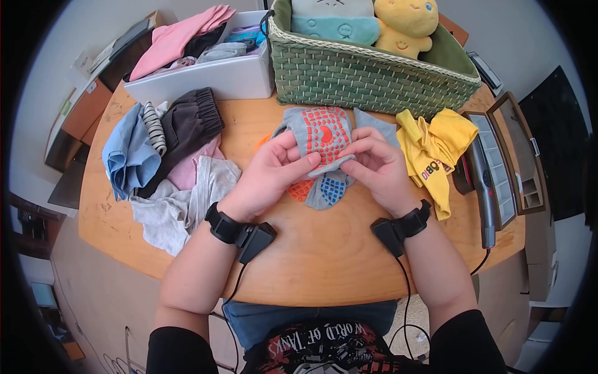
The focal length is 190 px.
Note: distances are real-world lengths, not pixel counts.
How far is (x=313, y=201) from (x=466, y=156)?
33.2 centimetres

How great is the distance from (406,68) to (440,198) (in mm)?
225

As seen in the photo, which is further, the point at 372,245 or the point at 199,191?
the point at 372,245

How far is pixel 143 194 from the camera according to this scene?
26.0cm

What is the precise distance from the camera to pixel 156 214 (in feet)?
0.815

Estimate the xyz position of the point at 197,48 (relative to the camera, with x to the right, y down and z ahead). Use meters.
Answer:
(-0.197, -0.246, 0.250)

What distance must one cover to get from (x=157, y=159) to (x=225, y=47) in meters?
0.236

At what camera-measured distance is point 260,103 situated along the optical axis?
1.188 feet

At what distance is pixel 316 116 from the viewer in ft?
0.821

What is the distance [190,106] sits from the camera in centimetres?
28.4

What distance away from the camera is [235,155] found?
0.333m

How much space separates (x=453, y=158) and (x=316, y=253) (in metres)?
0.316

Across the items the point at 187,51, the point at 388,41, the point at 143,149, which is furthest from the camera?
the point at 388,41

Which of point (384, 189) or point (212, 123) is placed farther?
point (212, 123)

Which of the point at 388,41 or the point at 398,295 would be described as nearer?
the point at 398,295

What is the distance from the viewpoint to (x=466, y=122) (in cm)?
24.8

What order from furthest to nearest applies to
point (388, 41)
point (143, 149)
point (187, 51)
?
point (388, 41), point (187, 51), point (143, 149)

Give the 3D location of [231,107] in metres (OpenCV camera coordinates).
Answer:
(-0.153, -0.155, 0.361)

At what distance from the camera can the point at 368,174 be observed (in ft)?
0.779

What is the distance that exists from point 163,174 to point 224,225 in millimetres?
173

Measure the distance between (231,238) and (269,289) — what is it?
118 mm

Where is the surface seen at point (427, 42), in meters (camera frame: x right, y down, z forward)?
(0.314, -0.357, 0.315)

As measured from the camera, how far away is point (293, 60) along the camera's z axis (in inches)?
9.69
